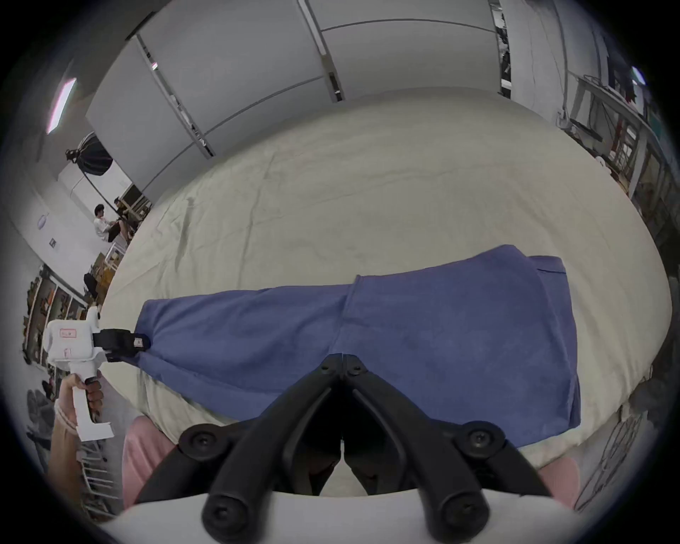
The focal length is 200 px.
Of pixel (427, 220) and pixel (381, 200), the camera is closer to pixel (427, 220).
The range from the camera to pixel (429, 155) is 0.277 m.
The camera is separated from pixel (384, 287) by 0.191 m.
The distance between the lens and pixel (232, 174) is 0.494 m.
